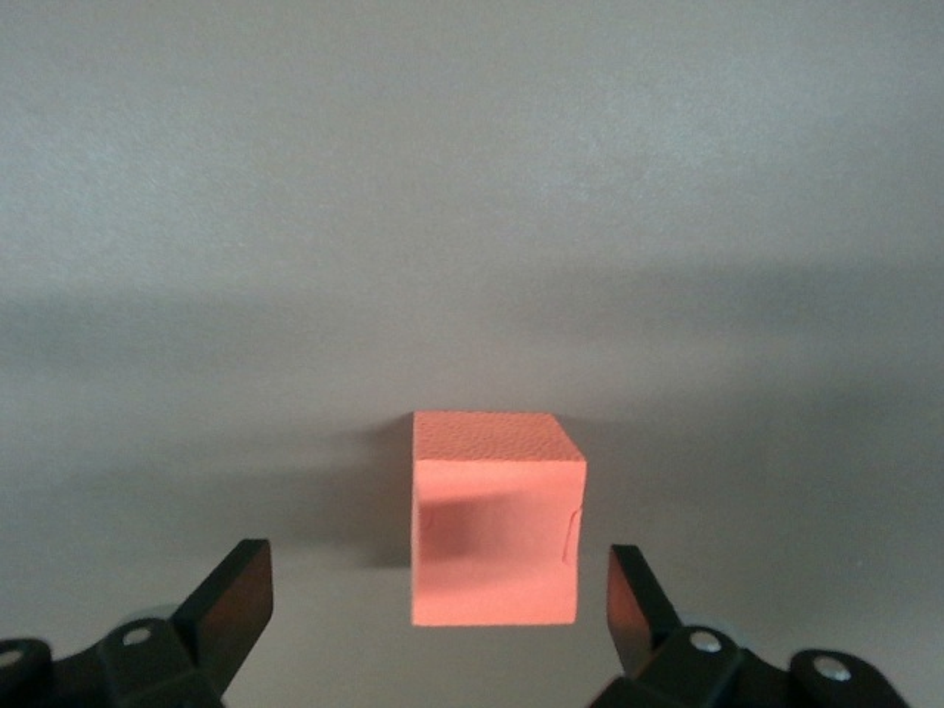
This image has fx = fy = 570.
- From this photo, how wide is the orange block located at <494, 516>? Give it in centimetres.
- About 5.7 centimetres
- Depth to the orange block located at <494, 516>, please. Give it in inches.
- About 7.5 inches
